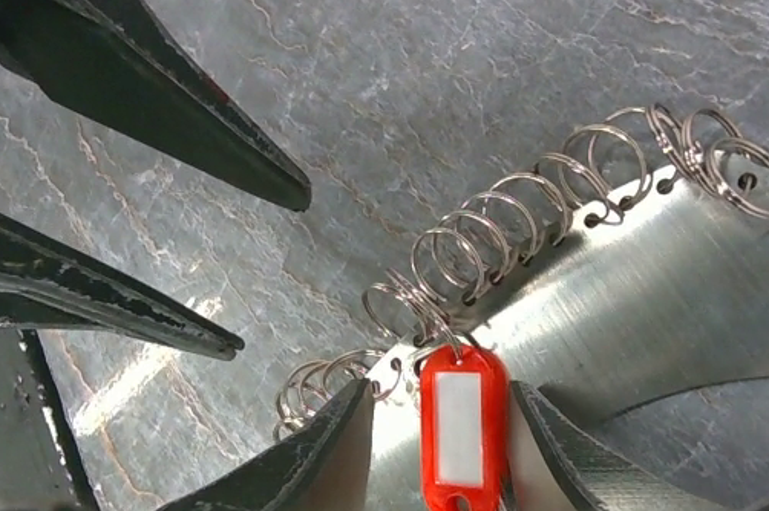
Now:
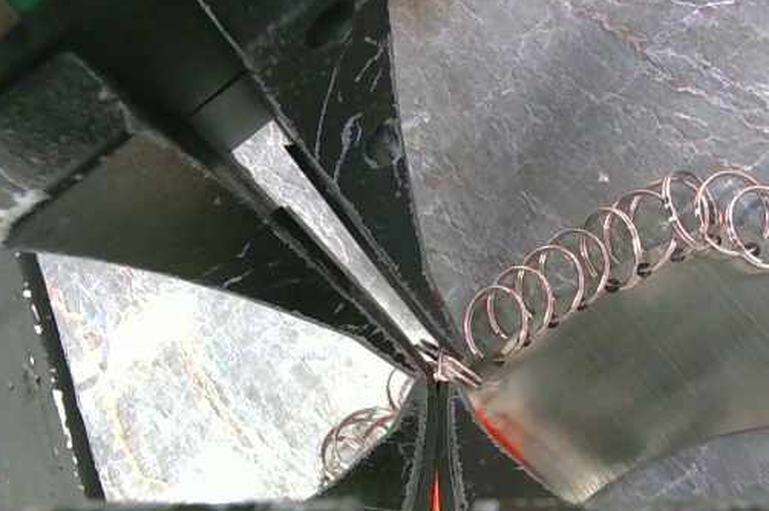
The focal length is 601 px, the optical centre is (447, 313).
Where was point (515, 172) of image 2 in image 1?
[482, 134]
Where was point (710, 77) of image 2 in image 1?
[690, 2]
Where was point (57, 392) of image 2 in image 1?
[47, 409]
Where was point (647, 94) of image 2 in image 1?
[620, 30]
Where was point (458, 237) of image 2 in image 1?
[428, 212]
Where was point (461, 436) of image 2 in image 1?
on the gripper
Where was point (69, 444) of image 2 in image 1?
[63, 461]
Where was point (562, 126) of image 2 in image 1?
[530, 77]
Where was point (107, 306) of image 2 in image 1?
hidden
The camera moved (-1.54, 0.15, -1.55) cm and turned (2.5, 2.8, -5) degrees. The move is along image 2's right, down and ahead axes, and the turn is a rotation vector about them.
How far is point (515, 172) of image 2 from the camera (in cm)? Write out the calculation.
Same point in image 1: (482, 134)
Lens distortion: small
Without the rotation = (482, 134) rotated by (-2.5, -2.8, 5) degrees = (466, 165)
Shift in x = 466 - 515 = -49 px
Pixels from centre = 466 - 447 = 19 px
Depth = (focal length * move right - pixels from centre * move ahead) / shift = (601 * (-1.54) - 19 * (-1.55)) / (-49) = (-925.54 - (-29.45)) / (-49) = -896.09 / (-49) = 18.3 cm
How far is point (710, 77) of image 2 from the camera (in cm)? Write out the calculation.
Same point in image 1: (690, 2)
Lens distortion: small
Without the rotation = (690, 2) rotated by (-2.5, -2.8, 5) degrees = (676, 60)
Shift in x = 676 - 710 = -34 px
Pixels from centre = 676 - 447 = 229 px
Depth = (focal length * move right - pixels from centre * move ahead) / shift = (601 * (-1.54) - 229 * (-1.55)) / (-34) = (-925.54 - (-354.95)) / (-34) = -570.59 / (-34) = 16.8 cm
